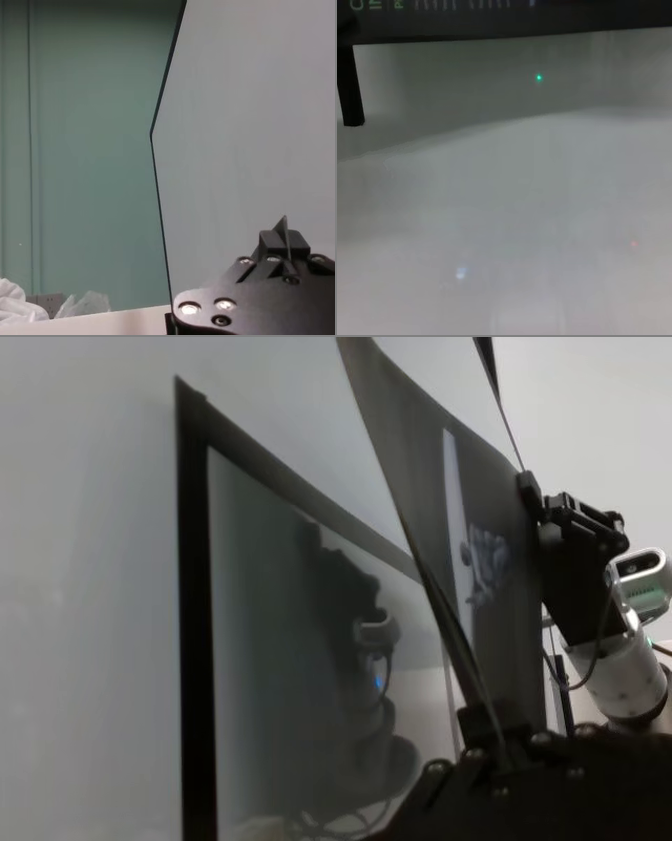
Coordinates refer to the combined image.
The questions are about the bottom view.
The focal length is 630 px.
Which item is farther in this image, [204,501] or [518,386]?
[518,386]

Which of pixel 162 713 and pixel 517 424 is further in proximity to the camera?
pixel 517 424

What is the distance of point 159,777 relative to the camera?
0.149m

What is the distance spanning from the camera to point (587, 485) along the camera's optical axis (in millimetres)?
1542

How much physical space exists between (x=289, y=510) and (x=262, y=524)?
2.1cm

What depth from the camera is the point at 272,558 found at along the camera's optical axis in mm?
206

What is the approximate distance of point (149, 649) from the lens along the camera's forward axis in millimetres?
151

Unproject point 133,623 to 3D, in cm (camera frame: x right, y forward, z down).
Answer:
(-5.0, 14.9, 0.5)

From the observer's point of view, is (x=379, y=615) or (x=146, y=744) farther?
(x=379, y=615)

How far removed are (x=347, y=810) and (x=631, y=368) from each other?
1591 millimetres

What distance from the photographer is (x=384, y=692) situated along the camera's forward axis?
0.279 meters

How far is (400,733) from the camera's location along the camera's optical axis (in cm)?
29.6

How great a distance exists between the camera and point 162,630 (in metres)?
0.155

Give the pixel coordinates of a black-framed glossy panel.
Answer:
(194,653)

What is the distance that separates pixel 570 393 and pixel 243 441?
1557 mm

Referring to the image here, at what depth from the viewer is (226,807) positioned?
16.7 centimetres

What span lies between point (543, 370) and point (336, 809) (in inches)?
64.26

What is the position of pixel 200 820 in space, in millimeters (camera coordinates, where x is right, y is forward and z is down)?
(-36, 160, 55)
